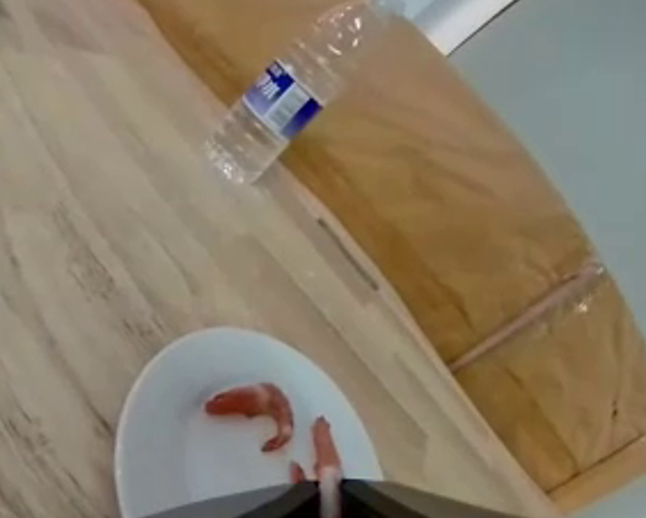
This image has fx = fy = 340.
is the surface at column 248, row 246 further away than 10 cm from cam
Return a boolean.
True
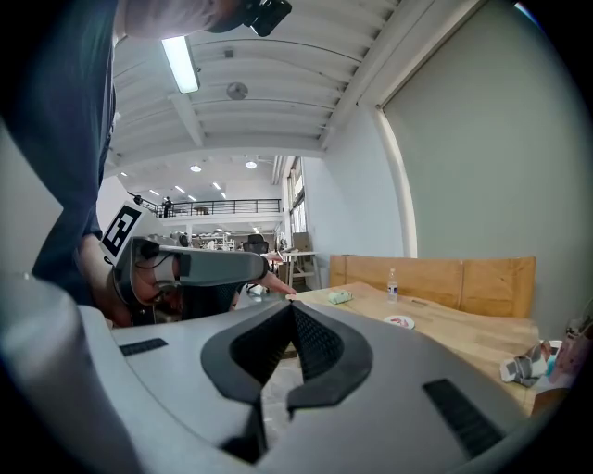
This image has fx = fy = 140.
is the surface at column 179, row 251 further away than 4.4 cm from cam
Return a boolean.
True
